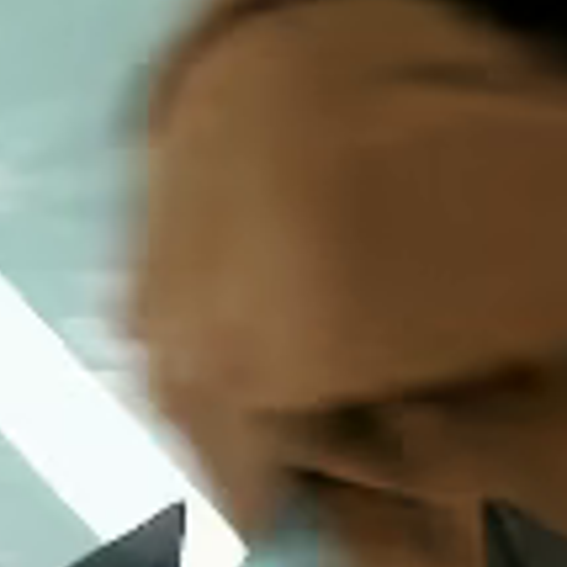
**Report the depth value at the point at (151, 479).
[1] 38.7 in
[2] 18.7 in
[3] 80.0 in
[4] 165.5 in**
[2]

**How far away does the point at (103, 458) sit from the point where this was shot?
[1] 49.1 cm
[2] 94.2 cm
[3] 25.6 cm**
[1]

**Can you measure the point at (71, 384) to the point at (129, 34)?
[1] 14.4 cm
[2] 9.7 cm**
[1]

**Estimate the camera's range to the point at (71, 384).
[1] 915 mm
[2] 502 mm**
[2]

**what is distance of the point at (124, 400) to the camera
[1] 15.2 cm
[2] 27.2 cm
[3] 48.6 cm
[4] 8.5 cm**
[3]

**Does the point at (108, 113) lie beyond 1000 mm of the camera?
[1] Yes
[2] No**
[2]

